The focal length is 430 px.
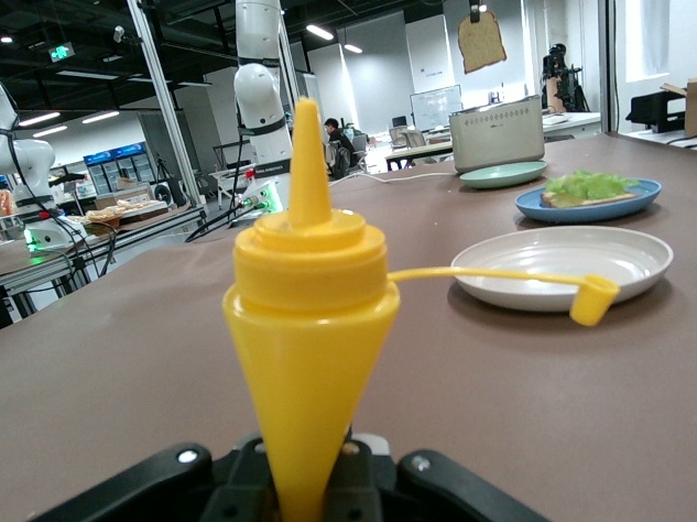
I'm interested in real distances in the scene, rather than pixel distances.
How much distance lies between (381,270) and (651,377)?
0.836 ft

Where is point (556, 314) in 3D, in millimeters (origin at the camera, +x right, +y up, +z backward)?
(178, -46, -361)

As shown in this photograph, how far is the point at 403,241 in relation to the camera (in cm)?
67.4

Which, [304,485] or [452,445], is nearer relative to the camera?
[304,485]

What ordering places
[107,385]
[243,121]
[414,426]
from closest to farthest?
1. [414,426]
2. [107,385]
3. [243,121]

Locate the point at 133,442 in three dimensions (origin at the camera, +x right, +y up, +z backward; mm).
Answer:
(-159, -134, -313)

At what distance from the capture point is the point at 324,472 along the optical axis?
109 millimetres

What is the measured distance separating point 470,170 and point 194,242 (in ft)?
2.46

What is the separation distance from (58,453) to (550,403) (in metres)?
0.35

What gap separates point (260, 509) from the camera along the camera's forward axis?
0.09m

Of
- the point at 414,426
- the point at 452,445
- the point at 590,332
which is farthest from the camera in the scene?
the point at 590,332

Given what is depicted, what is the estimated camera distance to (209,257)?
847 millimetres

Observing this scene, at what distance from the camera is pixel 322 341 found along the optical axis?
0.09 metres

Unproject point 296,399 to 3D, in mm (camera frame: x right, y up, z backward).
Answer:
(-12, -32, -97)

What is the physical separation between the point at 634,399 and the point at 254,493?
24.8 centimetres

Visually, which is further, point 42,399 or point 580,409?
point 42,399

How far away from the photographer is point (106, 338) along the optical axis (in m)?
0.53

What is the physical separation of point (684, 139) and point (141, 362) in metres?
1.31

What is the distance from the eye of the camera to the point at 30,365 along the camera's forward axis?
0.50m

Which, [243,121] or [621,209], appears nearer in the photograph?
[621,209]

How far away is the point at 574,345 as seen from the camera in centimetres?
31.4

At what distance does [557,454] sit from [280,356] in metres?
0.20

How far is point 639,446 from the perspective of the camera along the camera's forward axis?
21.6cm
